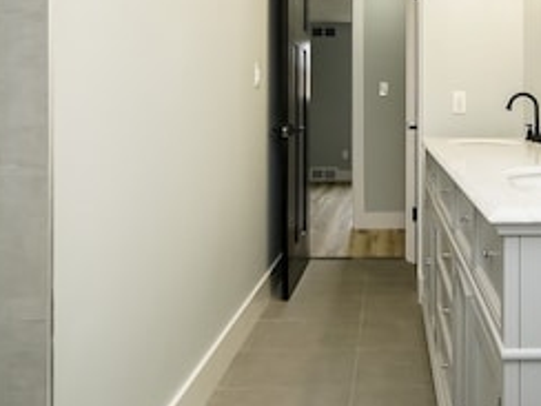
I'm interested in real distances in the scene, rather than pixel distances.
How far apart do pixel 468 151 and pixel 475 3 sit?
4.33ft

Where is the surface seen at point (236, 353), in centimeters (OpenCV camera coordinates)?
(-11, 63, 266)

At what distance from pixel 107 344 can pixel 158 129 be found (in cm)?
61

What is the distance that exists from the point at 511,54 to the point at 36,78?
244 cm

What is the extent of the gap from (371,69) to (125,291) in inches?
145

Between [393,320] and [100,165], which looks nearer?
[100,165]

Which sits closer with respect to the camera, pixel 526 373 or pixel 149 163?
pixel 526 373

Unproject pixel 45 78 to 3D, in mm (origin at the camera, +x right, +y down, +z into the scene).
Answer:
(-444, -268, 1240)

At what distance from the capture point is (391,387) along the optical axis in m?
2.24

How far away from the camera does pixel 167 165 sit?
1878 millimetres

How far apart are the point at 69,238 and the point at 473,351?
92 centimetres

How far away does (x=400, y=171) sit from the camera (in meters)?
4.84

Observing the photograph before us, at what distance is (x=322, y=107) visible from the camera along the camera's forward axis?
292 inches

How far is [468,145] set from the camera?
220cm

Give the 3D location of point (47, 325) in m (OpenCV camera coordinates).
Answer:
(-0.43, 0.23, 1.33)

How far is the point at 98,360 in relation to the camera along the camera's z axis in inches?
60.2

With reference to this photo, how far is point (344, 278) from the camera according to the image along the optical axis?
143 inches

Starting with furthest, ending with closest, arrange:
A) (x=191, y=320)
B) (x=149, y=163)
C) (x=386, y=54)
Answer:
(x=386, y=54), (x=191, y=320), (x=149, y=163)

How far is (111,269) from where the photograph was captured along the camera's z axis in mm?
1559

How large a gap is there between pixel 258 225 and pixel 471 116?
1.32m

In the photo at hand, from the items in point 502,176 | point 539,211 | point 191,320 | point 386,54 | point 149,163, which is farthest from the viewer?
point 386,54

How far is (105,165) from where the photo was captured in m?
1.48

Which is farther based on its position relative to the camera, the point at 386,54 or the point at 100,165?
the point at 386,54
